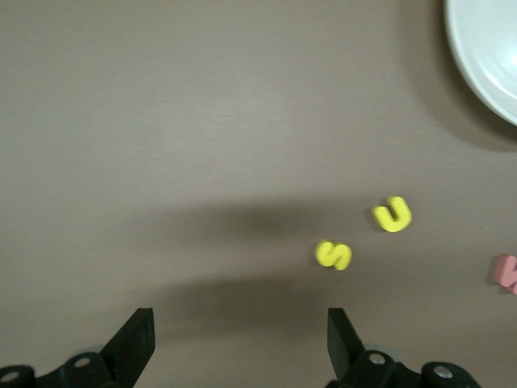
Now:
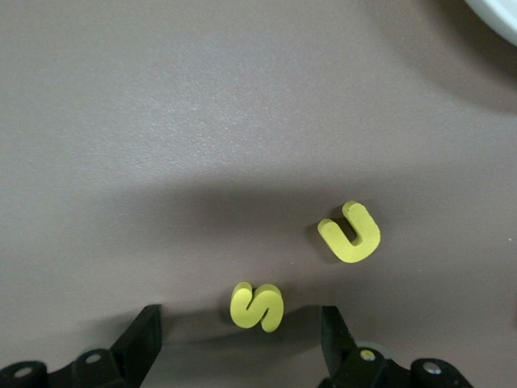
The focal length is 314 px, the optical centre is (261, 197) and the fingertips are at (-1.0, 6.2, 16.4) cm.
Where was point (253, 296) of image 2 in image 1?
[332, 247]
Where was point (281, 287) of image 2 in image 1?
[348, 244]
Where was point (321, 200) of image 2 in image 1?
[371, 196]
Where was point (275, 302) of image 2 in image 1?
[346, 252]
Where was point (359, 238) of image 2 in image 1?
[399, 218]
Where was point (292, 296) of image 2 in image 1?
[356, 250]
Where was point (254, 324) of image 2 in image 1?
[331, 264]
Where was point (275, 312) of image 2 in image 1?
[345, 258]
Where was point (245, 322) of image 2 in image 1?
[326, 262]
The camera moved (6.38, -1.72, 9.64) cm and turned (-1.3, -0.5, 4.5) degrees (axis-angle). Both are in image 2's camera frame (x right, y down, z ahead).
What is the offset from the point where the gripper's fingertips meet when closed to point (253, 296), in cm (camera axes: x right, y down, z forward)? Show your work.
Same point in image 1: (332, 247)
Lens distortion: small
With the camera's turn undone = (332, 247) rotated by (1.3, 0.5, -4.5) degrees = (338, 234)
Shift in x = 338 - 253 = 85 px
Pixels from centre = 338 - 261 = 77 px
Depth = (focal length · move right - pixels from centre · move ahead) / shift = (314 · 6.38 - 77 · 9.64) / 85 = (2003.32 - 742.28) / 85 = 1261.04 / 85 = 14.8 cm
Right of the camera = (x - centre x) · depth / focal length = (253 - 261) · 14.8 / 314 = -0.4 cm
Down from the camera = (y - centre y) · depth / focal length = (296 - 197) · 14.8 / 314 = 4.7 cm
From the fingertips = (right, down, depth) - fingertips = (-0.4, 4.7, 14.8) - (-1.0, 6.2, 16.4) = (0.6, -1.5, -1.6) cm
Between the fingers? maybe
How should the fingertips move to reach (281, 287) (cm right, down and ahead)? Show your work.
Same point in image 1: (348, 244)
Lens distortion: small
With the camera's turn undone = (348, 244) rotated by (1.3, 0.5, -4.5) degrees = (354, 230)
Shift in x = 354 - 281 = 73 px
Pixels from centre = 354 - 261 = 93 px
Depth = (focal length · move right - pixels from centre · move ahead) / shift = (314 · 6.38 - 93 · 9.64) / 73 = (2003.32 - 896.52) / 73 = 1106.8 / 73 = 15.2 cm
Right of the camera = (x - centre x) · depth / focal length = (281 - 261) · 15.2 / 314 = 1.0 cm
Down from the camera = (y - centre y) · depth / focal length = (287 - 197) · 15.2 / 314 = 4.4 cm
From the fingertips = (right, down, depth) - fingertips = (1.0, 4.4, 15.2) - (-1.0, 6.2, 16.4) = (2.0, -1.8, -1.2) cm
Between the fingers? no
